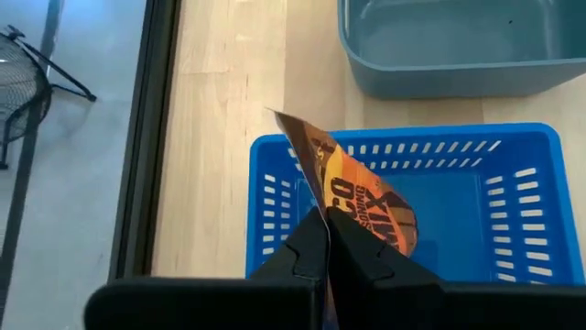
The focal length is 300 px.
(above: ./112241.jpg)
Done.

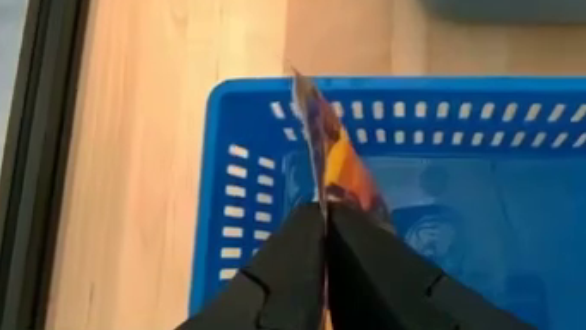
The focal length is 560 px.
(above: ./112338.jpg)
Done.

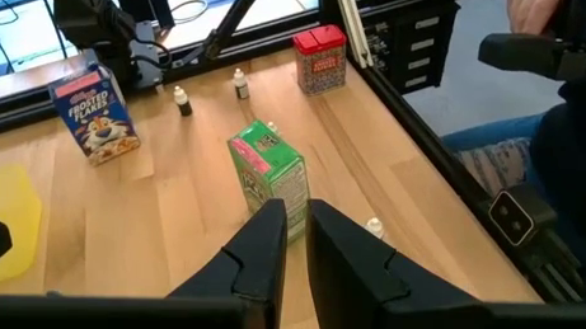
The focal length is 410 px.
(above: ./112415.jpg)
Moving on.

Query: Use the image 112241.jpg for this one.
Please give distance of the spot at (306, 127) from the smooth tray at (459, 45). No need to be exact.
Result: approx. 0.17 m
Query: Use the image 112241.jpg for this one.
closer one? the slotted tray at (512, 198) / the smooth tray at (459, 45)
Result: the slotted tray
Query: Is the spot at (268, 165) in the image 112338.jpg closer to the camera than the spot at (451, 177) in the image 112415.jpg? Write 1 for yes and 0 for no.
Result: 1
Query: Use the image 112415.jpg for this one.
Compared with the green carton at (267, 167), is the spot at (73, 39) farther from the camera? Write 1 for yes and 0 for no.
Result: 1
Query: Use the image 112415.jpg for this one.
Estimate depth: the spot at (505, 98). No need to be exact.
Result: approx. 1.71 m
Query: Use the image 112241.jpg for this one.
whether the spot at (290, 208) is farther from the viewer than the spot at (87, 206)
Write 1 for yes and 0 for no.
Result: 0
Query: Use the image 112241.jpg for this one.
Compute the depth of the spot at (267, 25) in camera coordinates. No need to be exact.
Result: approx. 0.25 m
